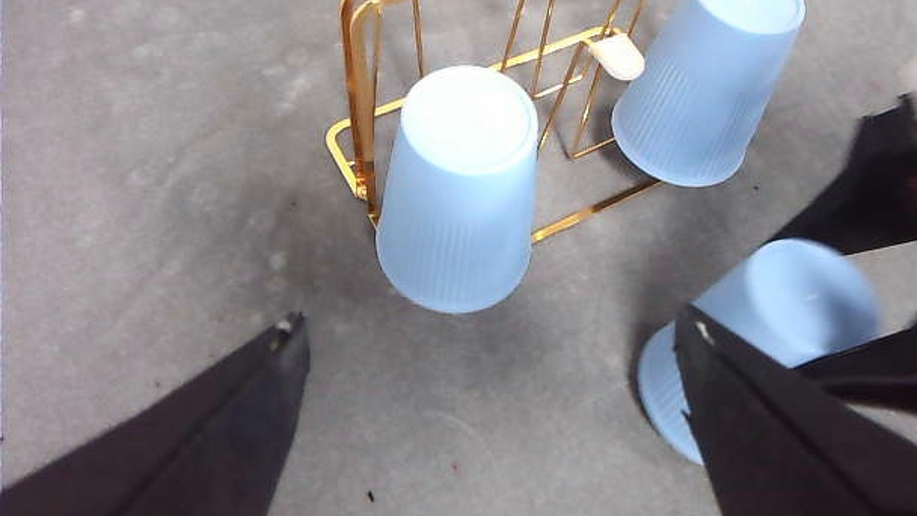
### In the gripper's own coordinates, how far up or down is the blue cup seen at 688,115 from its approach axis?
down 3.4 cm

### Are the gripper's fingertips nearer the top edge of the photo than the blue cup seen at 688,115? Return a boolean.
false

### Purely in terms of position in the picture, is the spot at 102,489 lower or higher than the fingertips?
lower

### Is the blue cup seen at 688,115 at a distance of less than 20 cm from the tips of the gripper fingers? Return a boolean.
false

